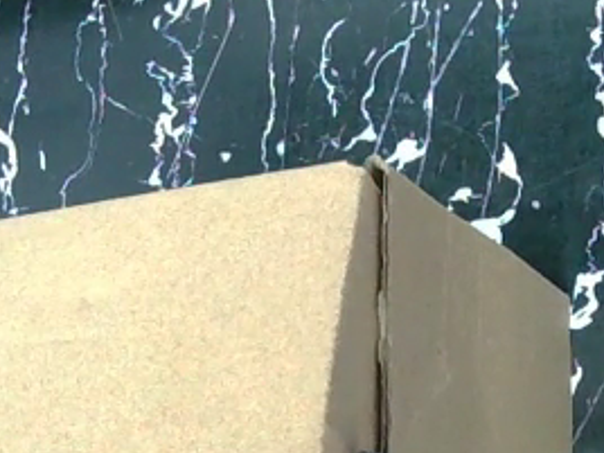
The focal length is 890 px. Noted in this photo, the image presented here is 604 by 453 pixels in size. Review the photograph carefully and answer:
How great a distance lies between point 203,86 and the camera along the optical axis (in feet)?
1.313

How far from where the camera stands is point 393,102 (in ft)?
1.172

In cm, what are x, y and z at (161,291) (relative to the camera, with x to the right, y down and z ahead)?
(-2.5, 1.2, 16.1)

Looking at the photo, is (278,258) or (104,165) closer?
(278,258)

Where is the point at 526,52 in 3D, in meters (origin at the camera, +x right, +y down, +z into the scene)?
(0.084, -0.064, 0.336)

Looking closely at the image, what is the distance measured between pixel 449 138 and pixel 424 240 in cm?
17.3

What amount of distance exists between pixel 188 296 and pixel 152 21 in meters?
0.286

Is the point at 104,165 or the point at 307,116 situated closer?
the point at 307,116

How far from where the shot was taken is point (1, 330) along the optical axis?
0.175m

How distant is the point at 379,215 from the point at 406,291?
0.051ft

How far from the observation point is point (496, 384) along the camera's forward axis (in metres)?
0.217

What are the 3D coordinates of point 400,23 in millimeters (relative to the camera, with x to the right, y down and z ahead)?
(39, -79, 363)

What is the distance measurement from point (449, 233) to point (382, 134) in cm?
17.0

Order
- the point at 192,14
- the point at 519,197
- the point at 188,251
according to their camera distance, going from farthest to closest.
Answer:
the point at 192,14, the point at 519,197, the point at 188,251

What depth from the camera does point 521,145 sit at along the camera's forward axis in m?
0.330

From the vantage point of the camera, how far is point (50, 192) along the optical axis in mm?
430

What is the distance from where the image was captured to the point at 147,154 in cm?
40.8

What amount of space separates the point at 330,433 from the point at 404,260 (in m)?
0.044

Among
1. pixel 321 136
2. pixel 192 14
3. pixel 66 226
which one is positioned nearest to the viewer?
pixel 66 226

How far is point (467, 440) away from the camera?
193mm

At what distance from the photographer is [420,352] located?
16.9cm

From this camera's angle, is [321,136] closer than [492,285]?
No

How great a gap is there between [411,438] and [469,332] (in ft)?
0.149
